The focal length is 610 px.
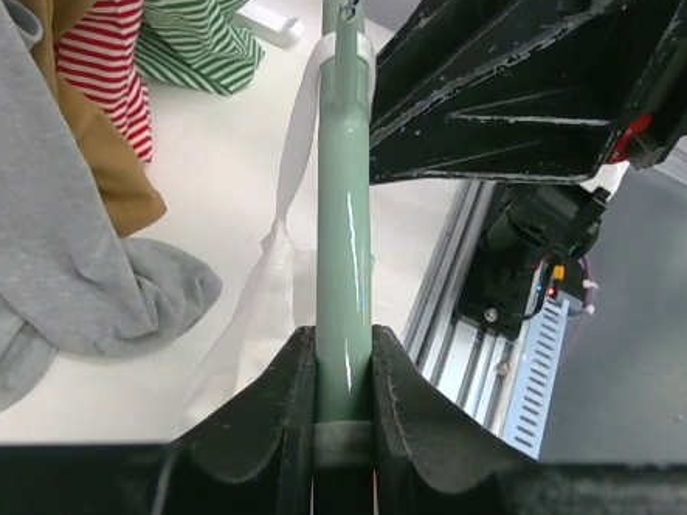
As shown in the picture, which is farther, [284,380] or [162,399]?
[162,399]

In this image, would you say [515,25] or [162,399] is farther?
[162,399]

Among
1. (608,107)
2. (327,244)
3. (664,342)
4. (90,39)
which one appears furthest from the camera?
(664,342)

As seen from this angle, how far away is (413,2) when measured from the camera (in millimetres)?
795

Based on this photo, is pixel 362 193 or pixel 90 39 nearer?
pixel 362 193

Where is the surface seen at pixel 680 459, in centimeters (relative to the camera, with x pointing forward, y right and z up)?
(58.8, 33.0, -19.9)

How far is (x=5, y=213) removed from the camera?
1.442 feet

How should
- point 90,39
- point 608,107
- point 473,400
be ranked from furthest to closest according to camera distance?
1. point 473,400
2. point 90,39
3. point 608,107

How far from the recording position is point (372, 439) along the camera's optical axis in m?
0.11

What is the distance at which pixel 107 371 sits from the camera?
0.49m

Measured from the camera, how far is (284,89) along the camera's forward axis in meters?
0.70

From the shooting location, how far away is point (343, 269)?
4.94 inches

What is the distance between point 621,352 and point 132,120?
0.54 metres

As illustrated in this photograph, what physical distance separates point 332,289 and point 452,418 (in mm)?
42

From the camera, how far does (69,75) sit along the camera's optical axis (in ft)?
1.61

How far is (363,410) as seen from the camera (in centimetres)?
11.5

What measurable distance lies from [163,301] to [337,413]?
0.41m

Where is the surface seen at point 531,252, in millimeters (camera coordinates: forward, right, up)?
(597, 185, 5)

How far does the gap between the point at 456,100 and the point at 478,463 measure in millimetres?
120

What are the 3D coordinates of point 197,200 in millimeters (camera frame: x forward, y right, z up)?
(593, -143, 55)

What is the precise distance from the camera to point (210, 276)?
54.2 centimetres

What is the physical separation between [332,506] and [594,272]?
0.65 meters

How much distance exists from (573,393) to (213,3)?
51.0 cm
